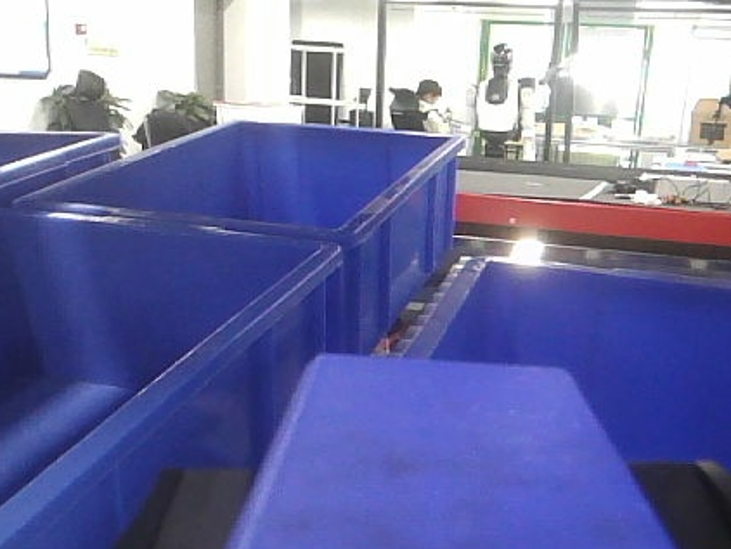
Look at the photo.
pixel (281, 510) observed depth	80 mm
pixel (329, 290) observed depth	724 mm
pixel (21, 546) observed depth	382 mm
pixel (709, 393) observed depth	663 mm
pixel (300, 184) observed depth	1232 mm
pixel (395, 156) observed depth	1179 mm
